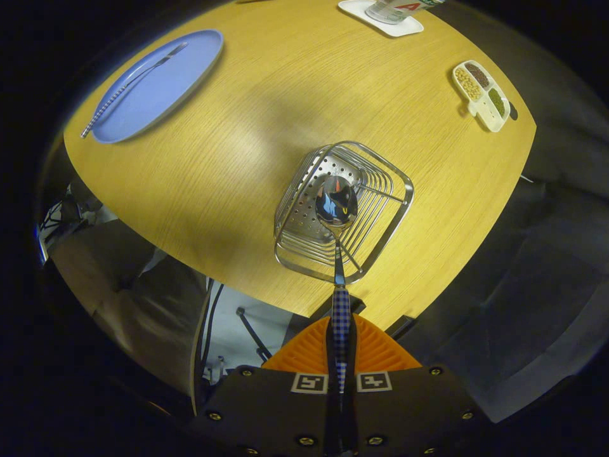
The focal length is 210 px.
[request] Given the surface at (357, 139) and the surface at (453, 350), return the one closer to the camera. Reply in plain English.
[reply] That's the surface at (357, 139).
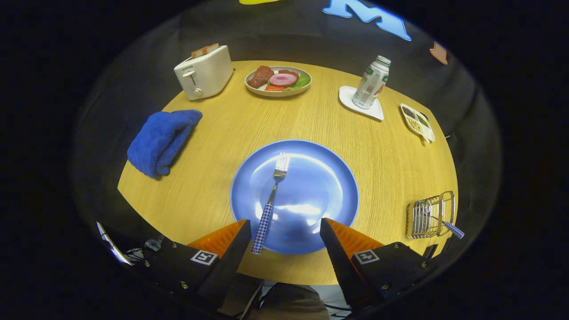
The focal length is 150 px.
[request] Given the fork at (270, 202) and the round wooden table at (213, 147), return the one closer to the camera. Reply in plain English.
[reply] That's the fork.
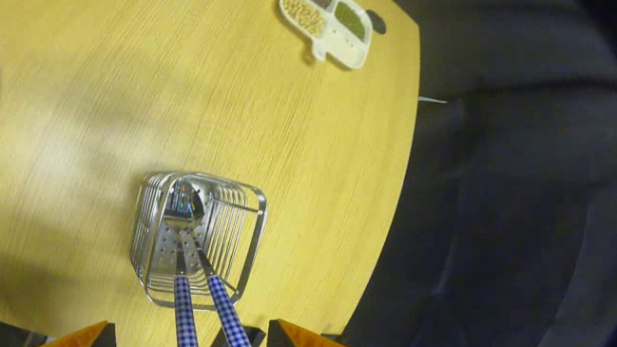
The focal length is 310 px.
[request] Given the round wooden table at (115, 91) and the surface at (220, 72), return the one closer to the camera. Reply in plain English.
[reply] That's the round wooden table at (115, 91).
